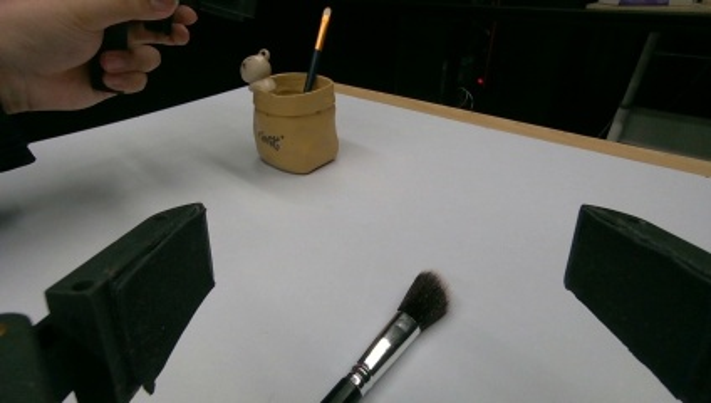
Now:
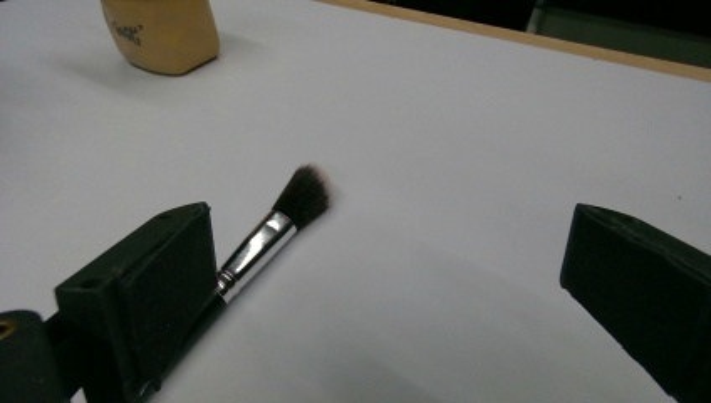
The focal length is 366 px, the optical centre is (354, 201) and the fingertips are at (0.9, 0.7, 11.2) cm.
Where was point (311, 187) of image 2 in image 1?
[433, 292]
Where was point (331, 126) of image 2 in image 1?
[442, 232]
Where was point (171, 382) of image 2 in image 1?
out of view
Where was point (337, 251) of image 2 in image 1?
[459, 357]
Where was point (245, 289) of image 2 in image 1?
[377, 384]
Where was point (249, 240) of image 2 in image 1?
[380, 338]
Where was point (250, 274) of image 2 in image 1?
[382, 370]
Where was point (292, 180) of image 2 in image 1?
[415, 283]
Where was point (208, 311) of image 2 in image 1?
[346, 401]
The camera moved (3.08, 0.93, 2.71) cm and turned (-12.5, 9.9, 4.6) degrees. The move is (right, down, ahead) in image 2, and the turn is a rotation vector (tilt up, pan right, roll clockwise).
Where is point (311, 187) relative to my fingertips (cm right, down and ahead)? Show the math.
Same point in image 1: (433, 292)
Lens distortion: small
Corrected for the turn = (433, 292) rotated by (12.5, -9.9, -4.6) degrees = (371, 205)
Parallax in x = 371 - 311 = 60 px
Pixels from centre = 371 - 354 = 17 px
Depth = (focal length × move right - pixels from centre × move ahead) / parallax = (366 × 3.08 - 17 × 2.71) / 60 = (1127.28 - 46.07) / 60 = 1081.21 / 60 = 18.0 cm
Right of the camera = (x - centre x) × depth / focal length = (311 - 354) × 18.0 / 366 = -2.1 cm
Down from the camera = (y - centre y) × depth / focal length = (187 - 201) × 18.0 / 366 = -0.7 cm
Offset = (right, down, depth) - fingertips = (-2.1, -0.7, 18.0) - (0.9, 0.7, 11.2) = (-3.0, -1.4, 6.8) cm
Would closing now pinch that exact spot? no
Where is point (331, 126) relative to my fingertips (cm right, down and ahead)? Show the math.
Same point in image 1: (442, 232)
Lens distortion: small
Corrected for the turn = (442, 232) rotated by (12.5, -9.9, -4.6) degrees = (376, 147)
Parallax in x = 376 - 331 = 45 px
Pixels from centre = 376 - 354 = 22 px
Depth = (focal length × move right - pixels from centre × move ahead) / parallax = (366 × 3.08 - 22 × 2.71) / 45 = (1127.28 - 59.62) / 45 = 1067.66 / 45 = 23.7 cm
Right of the camera = (x - centre x) × depth / focal length = (331 - 354) × 23.7 / 366 = -1.5 cm
Down from the camera = (y - centre y) × depth / focal length = (126 - 201) × 23.7 / 366 = -4.9 cm
Offset = (right, down, depth) - fingertips = (-1.5, -4.9, 23.7) - (0.9, 0.7, 11.2) = (-2.4, -5.6, 12.5) cm
Would closing now pinch that exact spot? no
